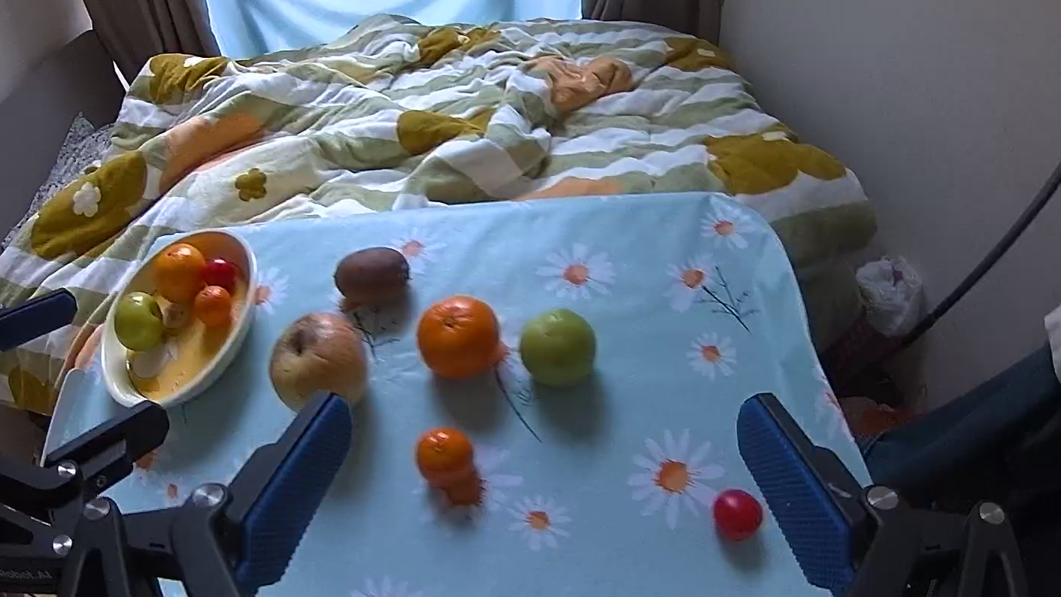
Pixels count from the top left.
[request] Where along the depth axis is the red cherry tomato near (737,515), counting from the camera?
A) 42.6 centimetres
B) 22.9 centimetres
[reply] B
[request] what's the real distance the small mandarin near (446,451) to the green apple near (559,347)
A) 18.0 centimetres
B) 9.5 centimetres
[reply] B
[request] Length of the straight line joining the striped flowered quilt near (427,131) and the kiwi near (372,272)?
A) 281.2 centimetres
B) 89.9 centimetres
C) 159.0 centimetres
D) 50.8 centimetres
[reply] D
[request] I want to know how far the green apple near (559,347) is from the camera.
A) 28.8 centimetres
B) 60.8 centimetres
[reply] A
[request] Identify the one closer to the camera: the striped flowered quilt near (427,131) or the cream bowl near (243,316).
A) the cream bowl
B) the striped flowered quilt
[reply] A
